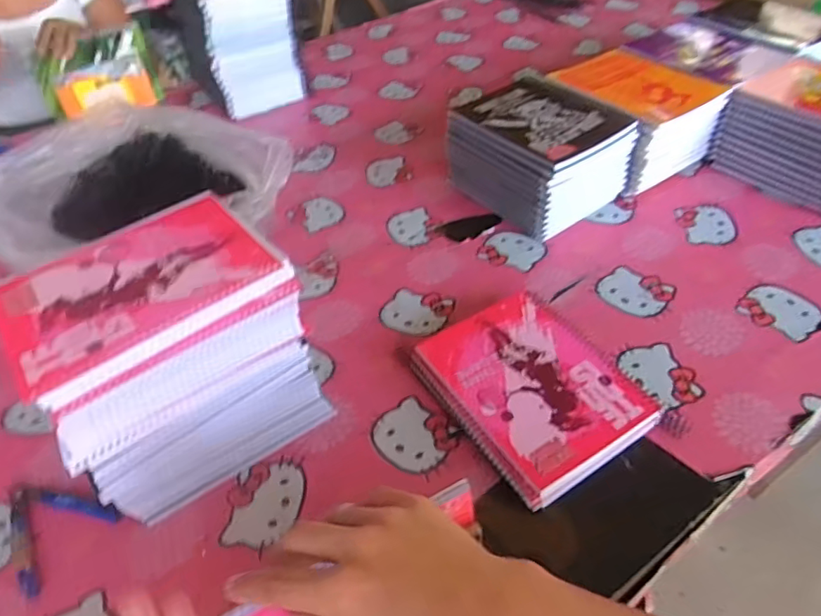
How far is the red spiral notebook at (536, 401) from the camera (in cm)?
55.8
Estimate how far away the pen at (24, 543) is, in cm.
49.4
